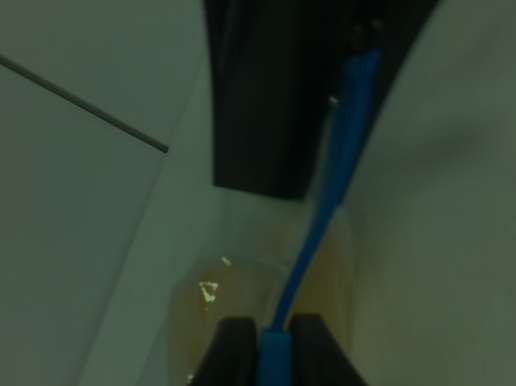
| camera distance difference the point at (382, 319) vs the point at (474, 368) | 5 cm |
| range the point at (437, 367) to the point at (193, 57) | 44 cm |
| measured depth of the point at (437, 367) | 28 cm |
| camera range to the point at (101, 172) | 59 cm |
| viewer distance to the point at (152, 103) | 62 cm |
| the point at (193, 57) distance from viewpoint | 64 cm |
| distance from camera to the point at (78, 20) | 56 cm |
